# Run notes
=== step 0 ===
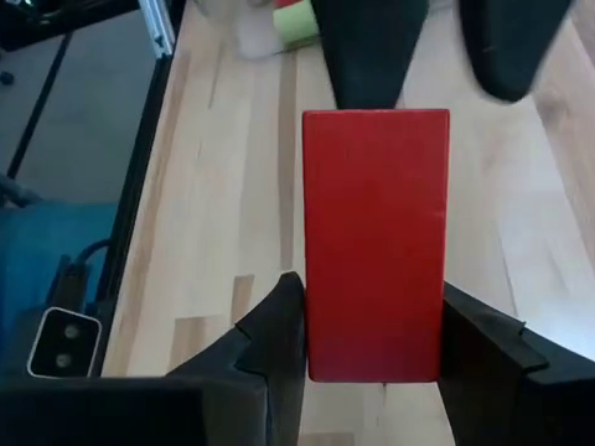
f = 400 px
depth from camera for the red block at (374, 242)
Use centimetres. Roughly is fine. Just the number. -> 8
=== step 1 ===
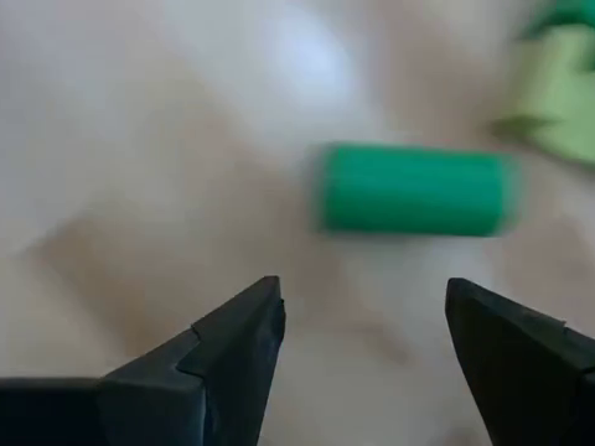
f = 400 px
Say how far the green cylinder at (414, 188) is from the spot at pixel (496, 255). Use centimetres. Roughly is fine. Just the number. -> 6
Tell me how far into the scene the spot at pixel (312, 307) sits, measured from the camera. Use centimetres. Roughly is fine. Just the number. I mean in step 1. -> 15
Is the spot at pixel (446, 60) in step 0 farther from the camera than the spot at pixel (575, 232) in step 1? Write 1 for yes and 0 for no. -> 1
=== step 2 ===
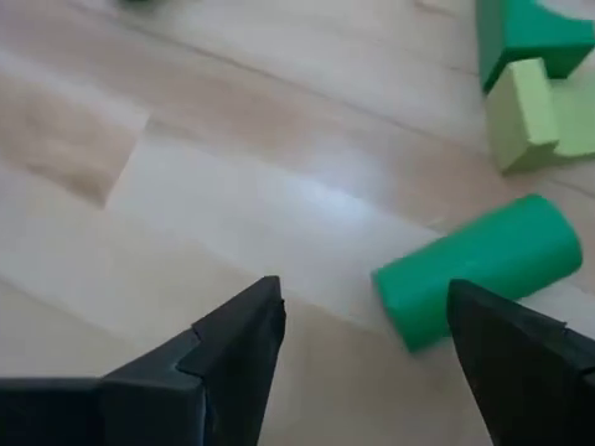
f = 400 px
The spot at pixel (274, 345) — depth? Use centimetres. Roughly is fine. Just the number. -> 10
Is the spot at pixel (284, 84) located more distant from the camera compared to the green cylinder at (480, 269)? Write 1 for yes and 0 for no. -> 1
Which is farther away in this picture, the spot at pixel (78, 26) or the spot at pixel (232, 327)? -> spot at pixel (78, 26)
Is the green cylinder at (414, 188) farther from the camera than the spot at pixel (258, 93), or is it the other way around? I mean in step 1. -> spot at pixel (258, 93)
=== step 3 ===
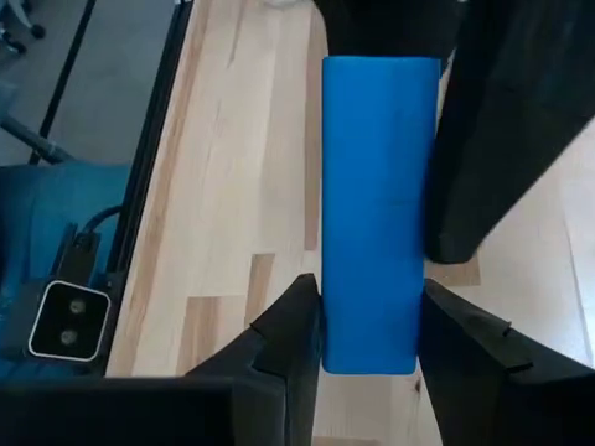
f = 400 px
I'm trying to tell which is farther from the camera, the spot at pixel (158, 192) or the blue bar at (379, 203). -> spot at pixel (158, 192)
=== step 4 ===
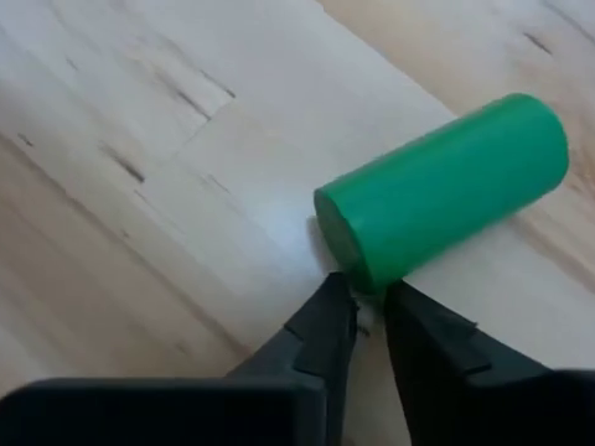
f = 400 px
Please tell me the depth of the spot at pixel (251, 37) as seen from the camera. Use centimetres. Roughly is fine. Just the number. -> 13
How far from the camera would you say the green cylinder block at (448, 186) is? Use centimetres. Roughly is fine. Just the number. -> 9
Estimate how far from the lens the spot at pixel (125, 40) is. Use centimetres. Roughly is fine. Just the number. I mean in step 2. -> 19
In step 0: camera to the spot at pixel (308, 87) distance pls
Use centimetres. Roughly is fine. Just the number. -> 35
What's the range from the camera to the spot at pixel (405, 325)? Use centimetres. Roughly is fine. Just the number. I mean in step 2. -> 12
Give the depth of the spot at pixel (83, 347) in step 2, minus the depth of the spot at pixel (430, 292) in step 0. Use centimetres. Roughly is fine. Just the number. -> 9
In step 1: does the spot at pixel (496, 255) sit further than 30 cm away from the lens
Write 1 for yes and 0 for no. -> 0
